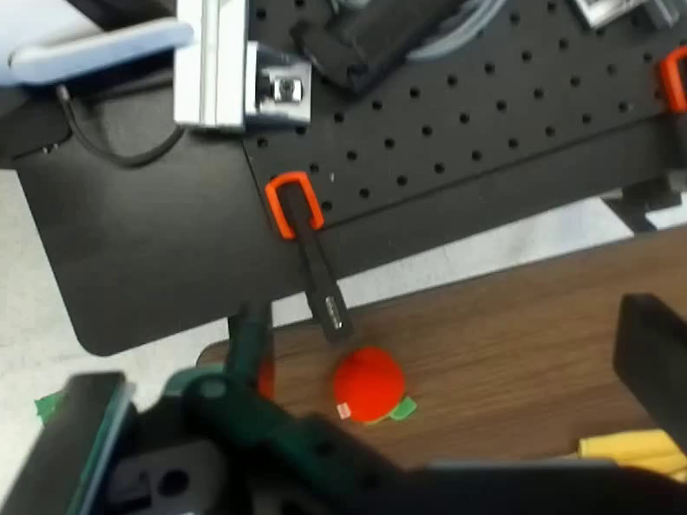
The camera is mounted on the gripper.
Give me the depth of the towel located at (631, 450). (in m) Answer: 0.508 m
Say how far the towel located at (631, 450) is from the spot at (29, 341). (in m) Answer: 1.030 m
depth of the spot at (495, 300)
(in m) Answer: 0.490 m
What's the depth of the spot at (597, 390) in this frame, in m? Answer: 0.507 m
